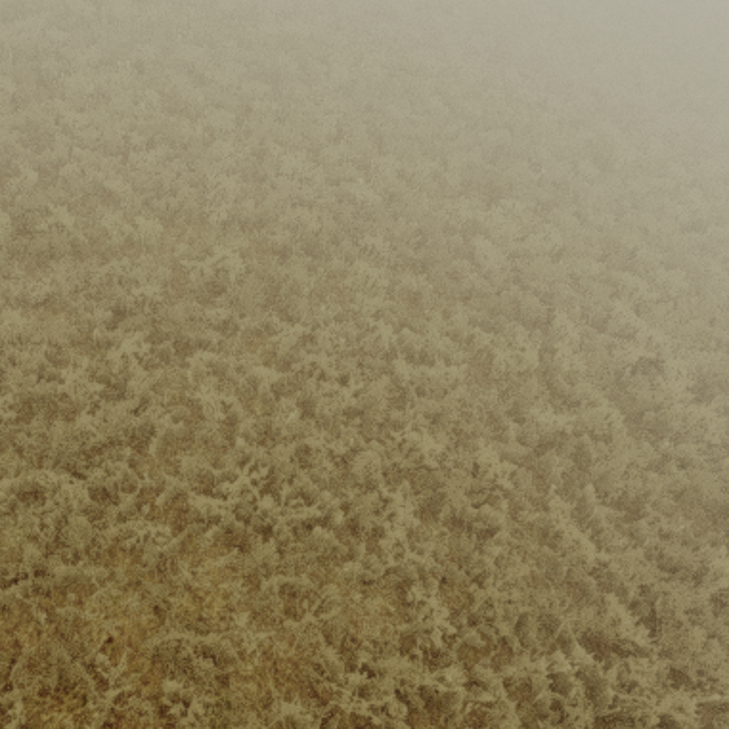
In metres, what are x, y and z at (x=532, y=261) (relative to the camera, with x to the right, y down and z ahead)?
(2.91, -1.91, 11.14)

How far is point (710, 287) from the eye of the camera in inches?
472

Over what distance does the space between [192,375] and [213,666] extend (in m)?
3.32

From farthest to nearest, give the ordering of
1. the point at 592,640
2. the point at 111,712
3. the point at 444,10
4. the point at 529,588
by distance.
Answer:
the point at 444,10 > the point at 592,640 > the point at 529,588 > the point at 111,712

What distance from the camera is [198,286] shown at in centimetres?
848

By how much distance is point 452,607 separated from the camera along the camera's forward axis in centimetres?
722

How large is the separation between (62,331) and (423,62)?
11.9 m

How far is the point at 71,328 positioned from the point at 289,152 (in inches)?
231

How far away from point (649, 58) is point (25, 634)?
22.7m

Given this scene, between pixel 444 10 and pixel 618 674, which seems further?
pixel 444 10

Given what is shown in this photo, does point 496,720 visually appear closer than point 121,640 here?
No

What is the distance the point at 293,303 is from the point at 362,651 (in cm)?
441

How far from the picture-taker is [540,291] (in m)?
10.8

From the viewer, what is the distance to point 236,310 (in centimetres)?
839

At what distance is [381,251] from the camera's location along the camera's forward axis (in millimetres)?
9830

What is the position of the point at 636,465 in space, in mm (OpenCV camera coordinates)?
(3585, 1260, 9160)

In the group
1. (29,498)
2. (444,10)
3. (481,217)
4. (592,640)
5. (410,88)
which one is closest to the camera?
(29,498)

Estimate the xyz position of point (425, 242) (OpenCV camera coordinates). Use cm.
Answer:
(104, -222, 1085)

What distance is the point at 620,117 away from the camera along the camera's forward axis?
52.1ft

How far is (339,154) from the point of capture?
11.5m

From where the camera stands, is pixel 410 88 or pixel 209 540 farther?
pixel 410 88

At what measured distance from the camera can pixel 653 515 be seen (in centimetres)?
839

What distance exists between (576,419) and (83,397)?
6.47 metres
